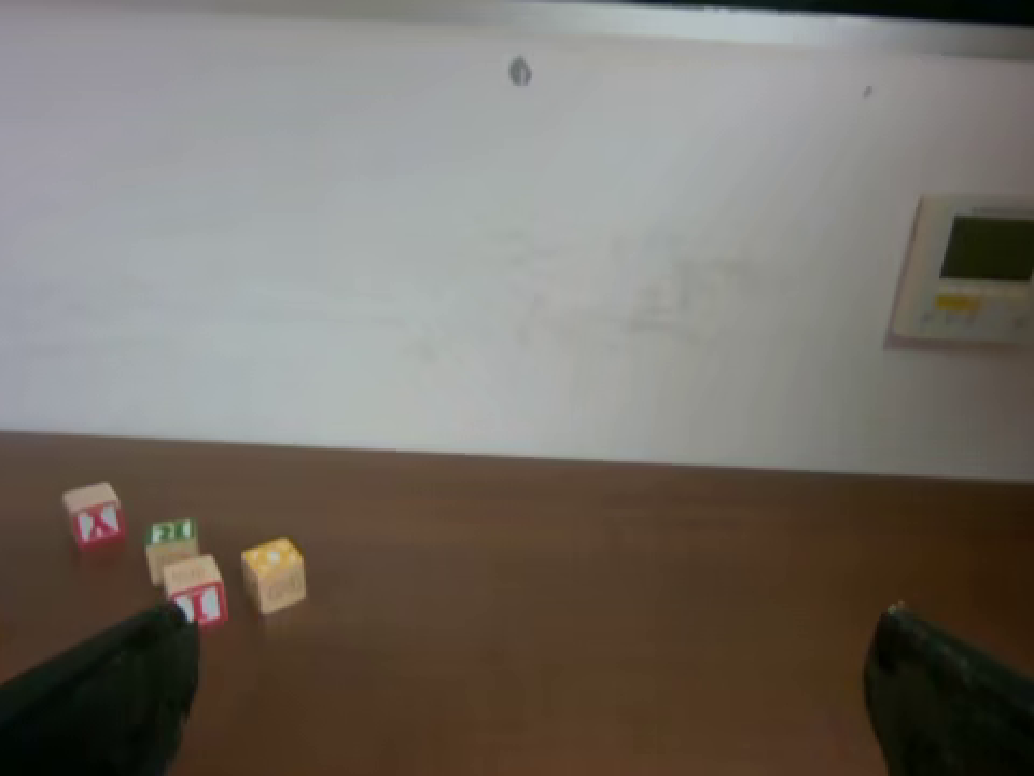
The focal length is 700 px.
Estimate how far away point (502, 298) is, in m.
0.620
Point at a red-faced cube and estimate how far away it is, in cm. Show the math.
Pixel: (91, 503)
Endpoints: (87, 488), (103, 542)
Span in pixels = sqrt((103 - 87)**2 + (542 - 488)**2) = 56 px
Physical span ~ 4.0 cm
Distance = focal length * physical span / span in pixels = 700 * 4.0 / 56 = 50.0 cm
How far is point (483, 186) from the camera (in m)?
0.586
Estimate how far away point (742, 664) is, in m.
0.422
